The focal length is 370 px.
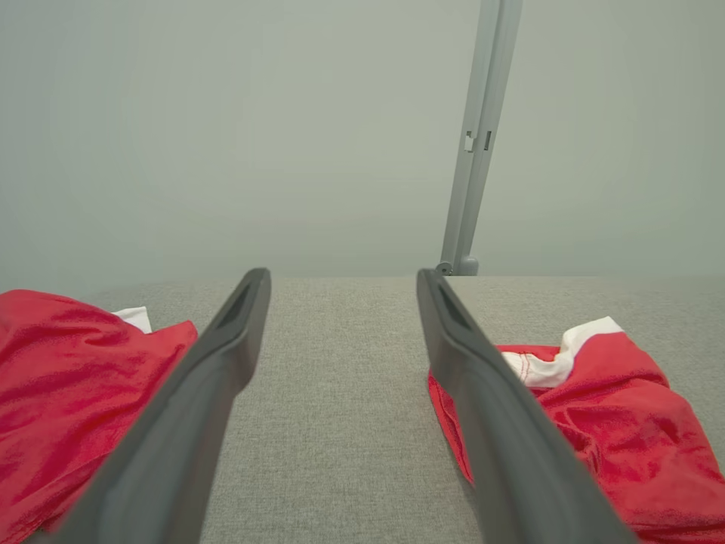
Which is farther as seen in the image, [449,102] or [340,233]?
[340,233]

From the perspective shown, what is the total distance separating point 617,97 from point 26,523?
91.9 centimetres

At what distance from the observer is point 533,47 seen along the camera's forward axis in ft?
2.033

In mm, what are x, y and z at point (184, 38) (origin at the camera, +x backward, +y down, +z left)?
(-543, -373, 282)

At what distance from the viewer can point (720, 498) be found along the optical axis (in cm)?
19.5

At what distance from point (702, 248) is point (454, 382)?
1.059 meters

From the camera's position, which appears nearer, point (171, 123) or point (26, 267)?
point (171, 123)

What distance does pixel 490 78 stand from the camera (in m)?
0.634

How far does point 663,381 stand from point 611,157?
60.3 centimetres

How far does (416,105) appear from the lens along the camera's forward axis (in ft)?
2.083

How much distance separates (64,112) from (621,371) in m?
0.826

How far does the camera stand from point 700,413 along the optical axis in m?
0.290

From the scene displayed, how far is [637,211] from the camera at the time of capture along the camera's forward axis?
78.4 centimetres

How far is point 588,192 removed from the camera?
2.477 ft

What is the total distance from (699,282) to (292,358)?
551mm

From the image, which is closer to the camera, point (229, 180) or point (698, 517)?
point (698, 517)

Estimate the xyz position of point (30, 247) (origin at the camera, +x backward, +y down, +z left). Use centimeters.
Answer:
(-67.6, -4.9, 67.4)

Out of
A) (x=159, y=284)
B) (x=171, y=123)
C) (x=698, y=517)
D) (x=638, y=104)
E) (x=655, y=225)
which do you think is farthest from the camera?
(x=655, y=225)

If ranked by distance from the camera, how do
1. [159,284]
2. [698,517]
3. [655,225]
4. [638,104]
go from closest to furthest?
[698,517]
[159,284]
[638,104]
[655,225]

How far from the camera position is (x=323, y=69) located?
0.590 meters

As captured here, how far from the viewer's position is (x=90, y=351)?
0.232 m

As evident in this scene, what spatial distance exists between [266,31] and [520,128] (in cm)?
47.4

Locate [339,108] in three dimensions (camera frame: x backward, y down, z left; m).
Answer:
(-0.622, -0.283, 0.039)
